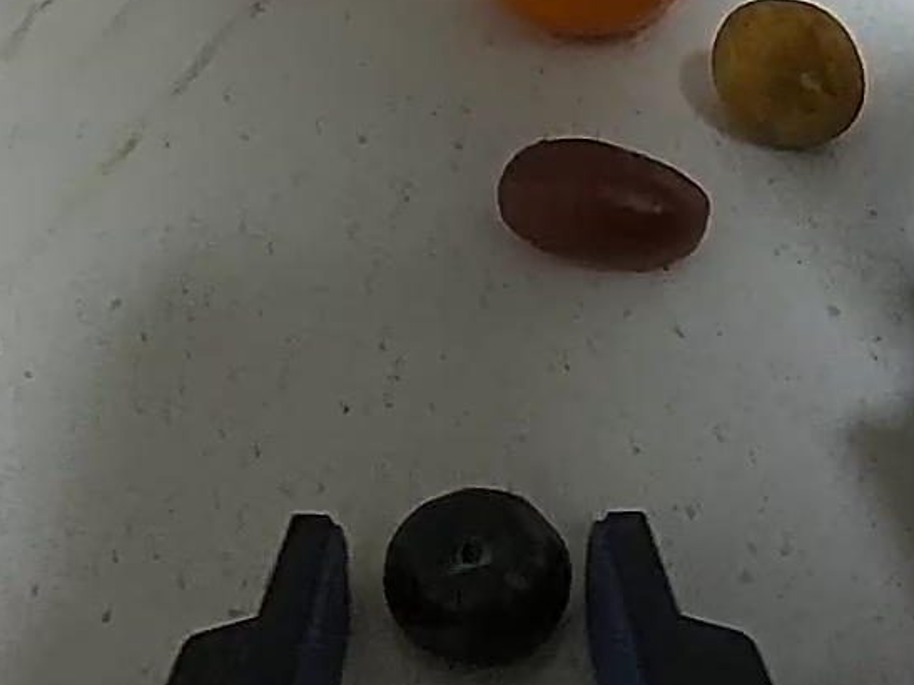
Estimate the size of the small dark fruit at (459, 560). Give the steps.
True span ≈ 2.3 cm
Edge pixels: (411, 512), (542, 644)
Span in the image = √((542 − 411)² + (644 − 512)²) = 186 px
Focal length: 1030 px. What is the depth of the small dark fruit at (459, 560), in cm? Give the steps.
Depth = focal length × true span ÷ span in the image = 1030 × 2.3 ÷ 186 = 12.7 cm
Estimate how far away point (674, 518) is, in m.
0.134
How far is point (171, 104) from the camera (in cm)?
18.9
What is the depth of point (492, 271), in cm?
16.2
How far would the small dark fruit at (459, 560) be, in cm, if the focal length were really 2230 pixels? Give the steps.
Depth = focal length × true span ÷ span in the image = 2230 × 2.3 ÷ 186 = 27.6 cm
